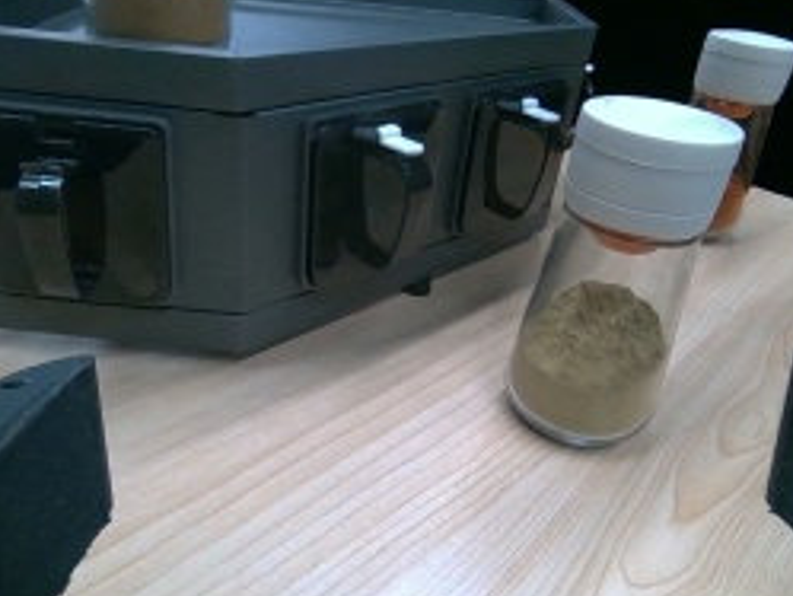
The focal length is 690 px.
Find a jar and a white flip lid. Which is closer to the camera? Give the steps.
Jar: pixel (657, 151), depth ≈ 26.1 cm
White flip lid: pixel (743, 68), depth ≈ 50.6 cm
Depths: 26.1 < 50.6
Closer: jar
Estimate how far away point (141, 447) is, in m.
0.31
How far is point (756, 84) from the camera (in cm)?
51.0
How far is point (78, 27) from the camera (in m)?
0.42
